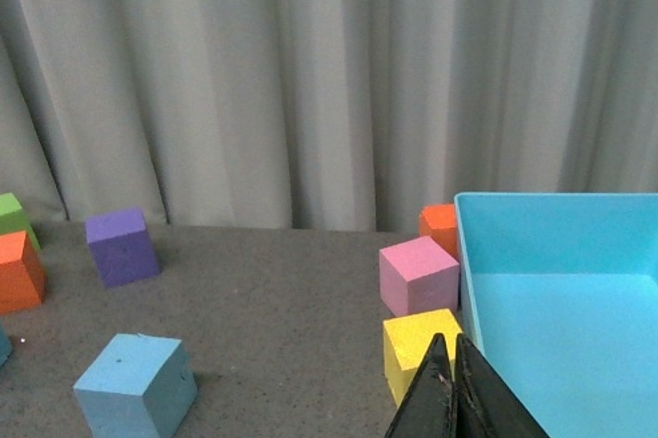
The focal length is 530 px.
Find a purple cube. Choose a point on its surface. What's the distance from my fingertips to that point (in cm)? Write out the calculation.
Where the fingertips would meet: at (434, 347), depth ~ 10.0 cm
Purple cube: at (117, 234), depth ~ 55.8 cm
Ahead = object depth - fingertip depth = 55.8 - 10.0 = 45.8 cm
Right of the fingertips ~ -29.8 cm
Down from the fingertips ~ -1.6 cm
Distance = sqrt(ahead**2 + right**2 + down**2) = sqrt(45.8**2 + (-29.8)**2 + (-1.6)**2) = 54.7 cm
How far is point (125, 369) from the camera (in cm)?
39.0
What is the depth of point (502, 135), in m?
0.689
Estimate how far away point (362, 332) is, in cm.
51.7
